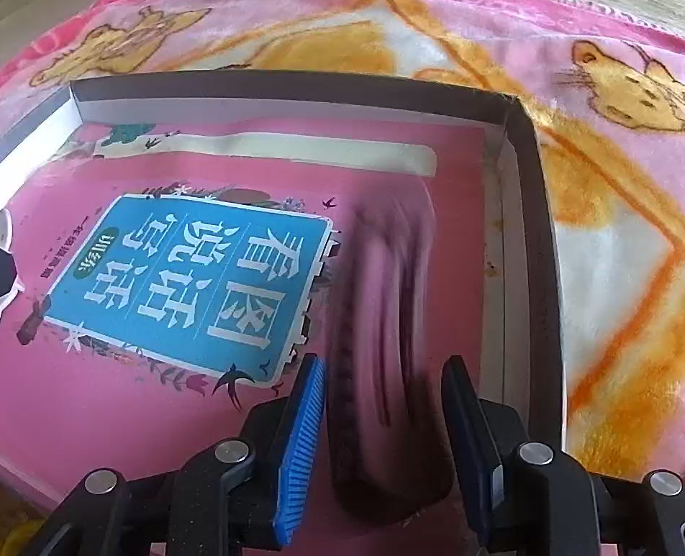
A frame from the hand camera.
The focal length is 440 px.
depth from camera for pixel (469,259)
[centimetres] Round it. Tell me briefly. The distance from the camera to pixel (469,259) is 18 cm.
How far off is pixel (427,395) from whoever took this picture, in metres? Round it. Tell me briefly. The camera is separated from pixel (427,395) by 0.13 m.
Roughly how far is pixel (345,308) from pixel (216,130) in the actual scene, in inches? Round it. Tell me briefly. As the crow flies, pixel (345,308) to pixel (216,130) is 6 in.
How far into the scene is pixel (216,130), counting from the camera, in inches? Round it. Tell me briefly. The z-distance from the camera to pixel (216,130) is 10 in.
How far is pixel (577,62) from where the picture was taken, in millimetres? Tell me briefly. Measured from the camera, pixel (577,62) is 315 mm away.
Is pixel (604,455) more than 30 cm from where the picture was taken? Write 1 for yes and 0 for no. 0
